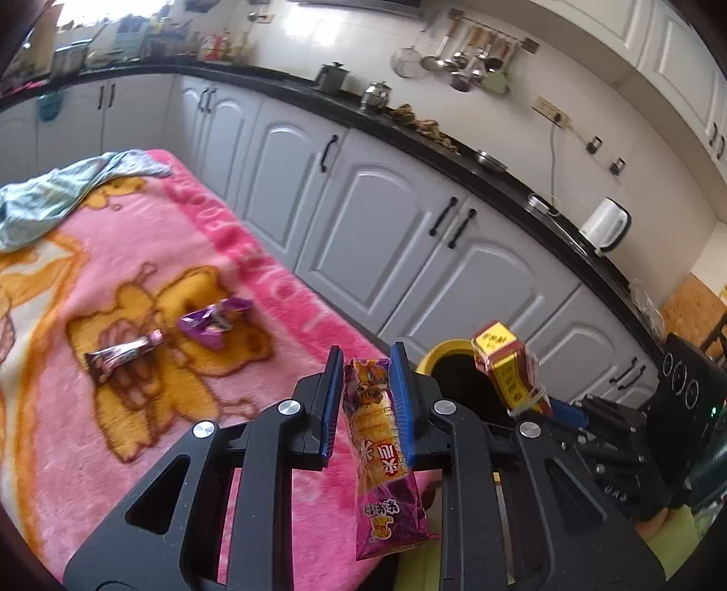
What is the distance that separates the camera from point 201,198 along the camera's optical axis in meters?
0.388

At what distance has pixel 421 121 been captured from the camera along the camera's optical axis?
953mm

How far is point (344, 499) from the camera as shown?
18.3cm

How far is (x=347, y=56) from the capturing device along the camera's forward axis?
1.071m

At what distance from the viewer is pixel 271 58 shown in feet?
4.041

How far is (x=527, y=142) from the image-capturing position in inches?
35.92

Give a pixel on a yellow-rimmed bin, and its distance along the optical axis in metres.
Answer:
(443, 359), 0.465 metres

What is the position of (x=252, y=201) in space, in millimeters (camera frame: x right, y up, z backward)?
(-442, 351, -1019)

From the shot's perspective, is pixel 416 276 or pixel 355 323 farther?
pixel 355 323

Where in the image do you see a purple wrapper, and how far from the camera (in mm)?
(214, 321), 244 mm

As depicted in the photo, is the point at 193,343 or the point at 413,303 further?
the point at 413,303

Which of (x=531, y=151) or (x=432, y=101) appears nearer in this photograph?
(x=531, y=151)

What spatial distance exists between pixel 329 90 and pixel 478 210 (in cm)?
98.1

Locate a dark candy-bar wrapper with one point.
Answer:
(121, 355)

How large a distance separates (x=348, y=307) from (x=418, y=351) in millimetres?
293

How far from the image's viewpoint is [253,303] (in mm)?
299

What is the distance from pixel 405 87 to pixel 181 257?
1240 millimetres

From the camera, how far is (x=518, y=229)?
62.0 cm

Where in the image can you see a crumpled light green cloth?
[59,196]

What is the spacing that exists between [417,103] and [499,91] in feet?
1.272

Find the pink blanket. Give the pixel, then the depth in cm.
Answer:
(136, 409), 15.7 cm

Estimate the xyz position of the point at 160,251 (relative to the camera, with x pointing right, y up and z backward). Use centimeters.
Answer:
(-25.7, 4.8, -28.3)
